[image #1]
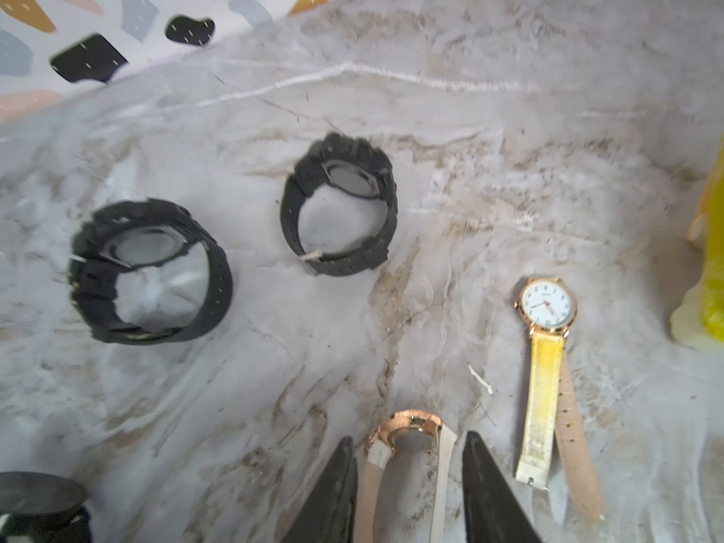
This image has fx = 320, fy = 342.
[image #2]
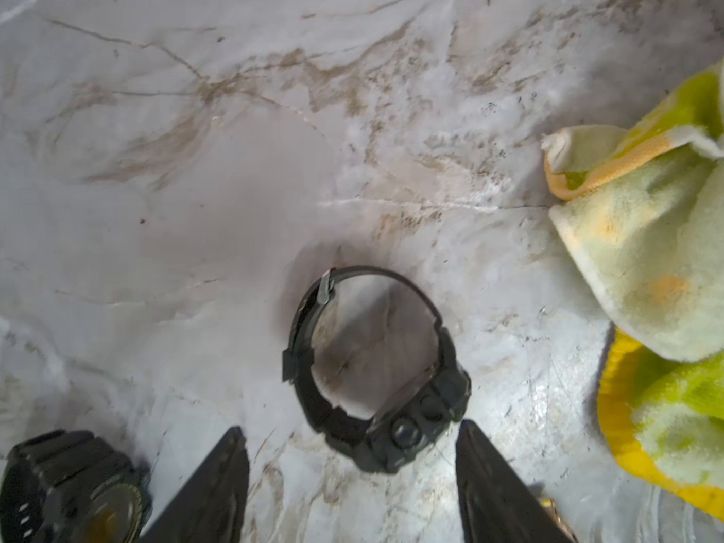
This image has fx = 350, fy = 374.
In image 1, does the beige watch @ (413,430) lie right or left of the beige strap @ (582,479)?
Left
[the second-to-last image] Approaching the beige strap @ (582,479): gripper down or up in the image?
Down
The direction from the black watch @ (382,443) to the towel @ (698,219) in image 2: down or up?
Up
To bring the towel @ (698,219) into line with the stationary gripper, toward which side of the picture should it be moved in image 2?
Left
